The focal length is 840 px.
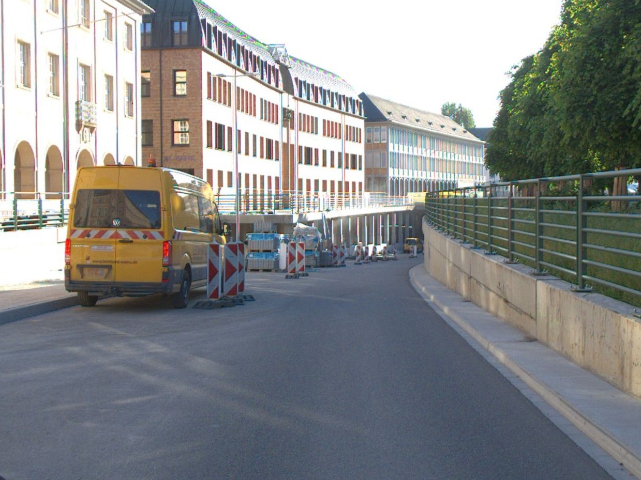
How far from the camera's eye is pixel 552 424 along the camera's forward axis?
6603 mm

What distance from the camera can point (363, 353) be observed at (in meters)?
10.1

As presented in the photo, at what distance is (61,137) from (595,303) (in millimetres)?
38972

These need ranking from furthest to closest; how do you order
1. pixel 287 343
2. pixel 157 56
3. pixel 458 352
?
pixel 157 56, pixel 287 343, pixel 458 352

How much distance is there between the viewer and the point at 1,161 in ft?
122

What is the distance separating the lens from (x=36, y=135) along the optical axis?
132 ft

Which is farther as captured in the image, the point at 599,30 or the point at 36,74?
the point at 36,74

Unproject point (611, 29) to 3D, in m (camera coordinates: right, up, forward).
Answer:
(9.12, 6.28, 25.93)

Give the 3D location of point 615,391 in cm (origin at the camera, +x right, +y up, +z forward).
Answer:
(251, -123, 711)

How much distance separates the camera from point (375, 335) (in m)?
11.8

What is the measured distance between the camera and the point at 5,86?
122ft

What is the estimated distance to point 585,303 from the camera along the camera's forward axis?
8527 millimetres

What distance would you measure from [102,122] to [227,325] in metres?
37.9

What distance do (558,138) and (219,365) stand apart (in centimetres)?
2579

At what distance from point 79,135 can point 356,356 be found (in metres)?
38.3

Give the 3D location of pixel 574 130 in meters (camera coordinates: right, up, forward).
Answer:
(8.36, 3.44, 27.35)

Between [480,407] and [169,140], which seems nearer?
[480,407]

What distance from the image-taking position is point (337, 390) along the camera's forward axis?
7839 mm

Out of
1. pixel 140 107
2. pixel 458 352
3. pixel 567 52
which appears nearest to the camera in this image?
pixel 458 352

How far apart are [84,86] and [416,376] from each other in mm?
41526

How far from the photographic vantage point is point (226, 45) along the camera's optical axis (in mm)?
72700

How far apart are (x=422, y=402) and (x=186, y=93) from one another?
2423 inches

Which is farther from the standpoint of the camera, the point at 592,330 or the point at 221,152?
the point at 221,152
